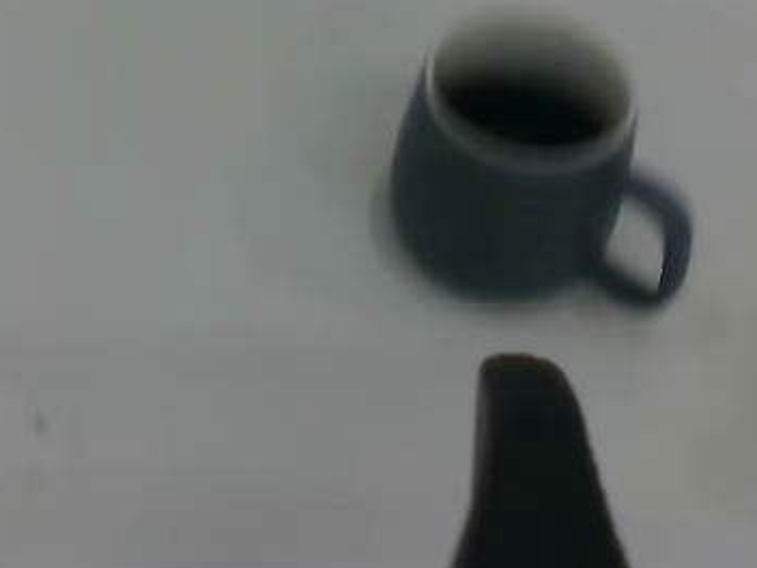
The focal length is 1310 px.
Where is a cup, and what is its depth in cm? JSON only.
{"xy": [521, 164], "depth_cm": 47.2}
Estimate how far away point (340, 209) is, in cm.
56.5
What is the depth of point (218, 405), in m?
0.497
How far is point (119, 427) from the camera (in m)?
0.490
